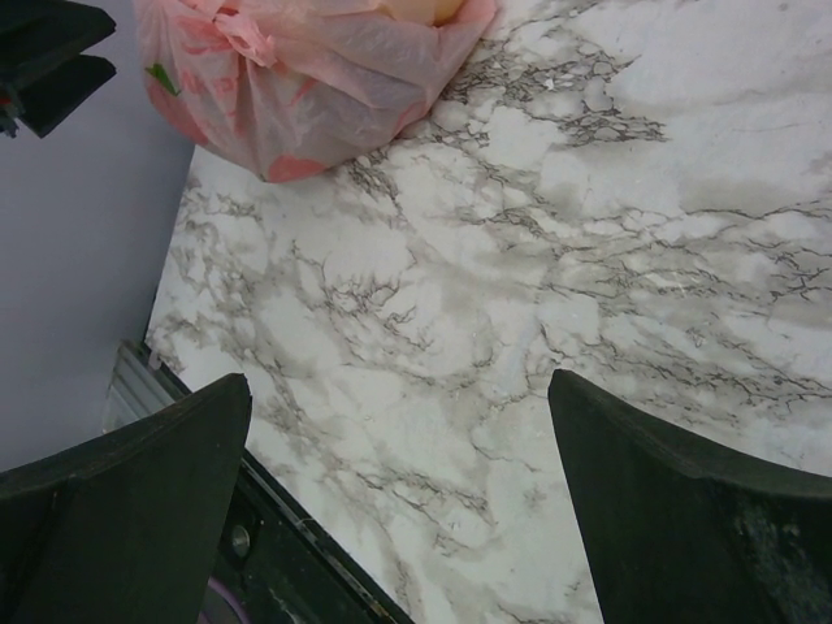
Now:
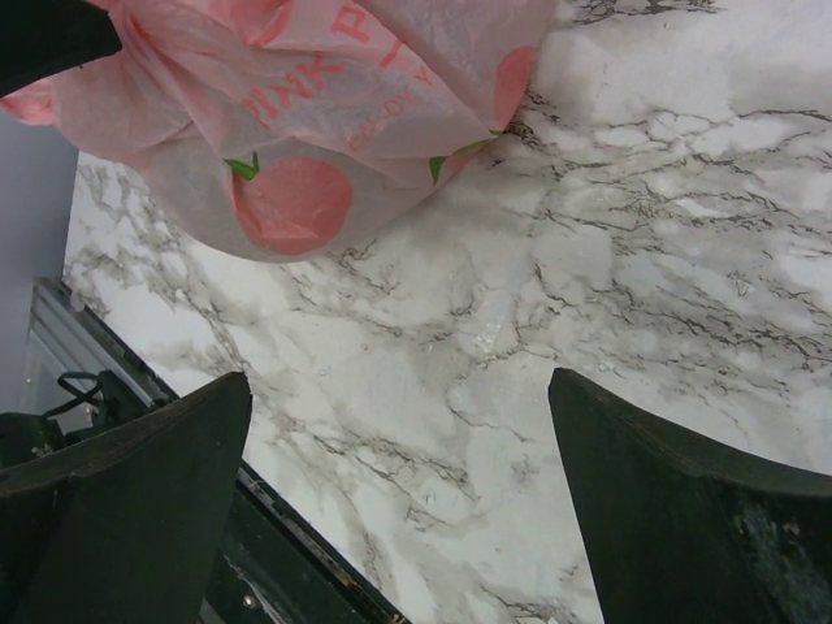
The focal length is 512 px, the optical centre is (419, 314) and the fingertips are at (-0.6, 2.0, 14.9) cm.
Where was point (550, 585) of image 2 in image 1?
[557, 601]
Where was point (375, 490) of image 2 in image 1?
[407, 520]
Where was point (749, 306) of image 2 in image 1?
[704, 355]
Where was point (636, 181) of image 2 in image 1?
[615, 260]
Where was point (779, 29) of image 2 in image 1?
[710, 154]
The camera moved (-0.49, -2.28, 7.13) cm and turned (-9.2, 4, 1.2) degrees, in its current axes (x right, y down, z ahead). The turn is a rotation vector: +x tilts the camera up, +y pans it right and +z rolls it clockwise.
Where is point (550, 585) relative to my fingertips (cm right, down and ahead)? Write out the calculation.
In image 1: (557, 601)
Lens distortion: small
Without the rotation = (557, 601) rotated by (9.2, -4, -1.2) degrees = (516, 495)
Parallax in y = 495 - 585 = -90 px
Pixels from centre = 495 - 314 = 181 px
Depth = (focal length · move down - pixels from centre · move ahead) / parallax = (512 · (-2.28) - 181 · 7.13) / (-90) = (-1167.36 - 1290.53) / (-90) = -2457.89 / (-90) = 27.3 cm
Right of the camera ≈ 7.1 cm
Down from the camera ≈ 14.6 cm
Offset = (right, down, depth) - fingertips = (7.1, 14.6, 27.3) - (-0.6, 2.0, 14.9) = (7.7, 12.6, 12.4) cm
Is that point where the fingertips would close? no
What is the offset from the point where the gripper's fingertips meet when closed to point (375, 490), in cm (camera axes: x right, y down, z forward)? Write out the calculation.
In image 1: (407, 520)
Lens distortion: small
Without the rotation = (407, 520) rotated by (9.2, -4, -1.2) degrees = (376, 431)
Parallax in y = 431 - 490 = -59 px
Pixels from centre = 431 - 314 = 117 px
Depth = (focal length · move down - pixels from centre · move ahead) / parallax = (512 · (-2.28) - 117 · 7.13) / (-59) = (-1167.36 - 834.21) / (-59) = -2001.57 / (-59) = 33.9 cm
Right of the camera = (x - centre x) · depth / focal length = (375 - 419) · 33.9 / 512 = -2.9 cm
Down from the camera = (y - centre y) · depth / focal length = (490 - 314) · 33.9 / 512 = 11.7 cm
Offset = (right, down, depth) - fingertips = (-2.9, 11.7, 33.9) - (-0.6, 2.0, 14.9) = (-2.3, 9.7, 19.0) cm
Is that point where the fingertips would close? no
